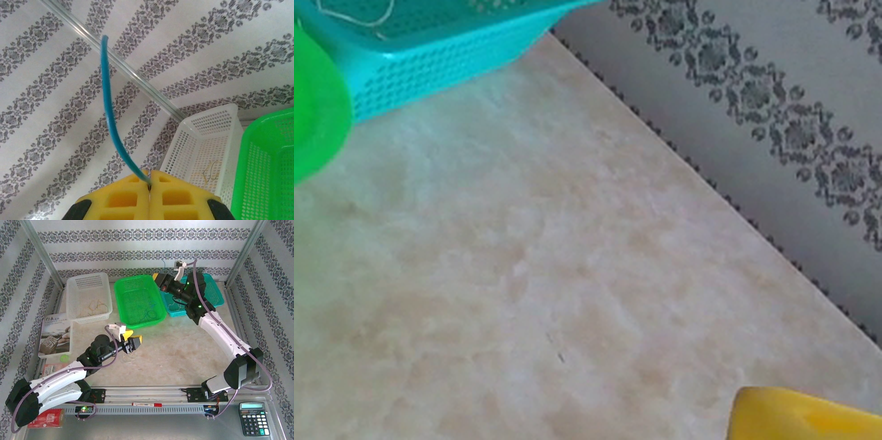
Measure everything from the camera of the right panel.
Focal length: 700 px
Operator: Where's the green basket at [313, 87] relative to the claw, left or right?
Robot: Left
Operator: How far forward, along the gripper's axis, is the green basket at [313, 87] from the tips of the jaws?
Robot: 244 millimeters
